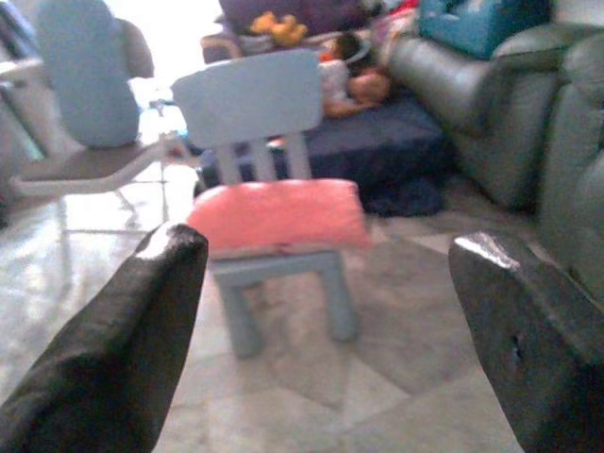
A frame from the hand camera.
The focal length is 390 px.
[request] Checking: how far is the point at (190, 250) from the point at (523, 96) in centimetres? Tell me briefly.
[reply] Estimated: 114.0 centimeters.
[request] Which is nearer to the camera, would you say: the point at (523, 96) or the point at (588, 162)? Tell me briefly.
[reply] The point at (588, 162) is closer to the camera.
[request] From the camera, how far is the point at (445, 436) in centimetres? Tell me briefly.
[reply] I'd say 77.6 centimeters.
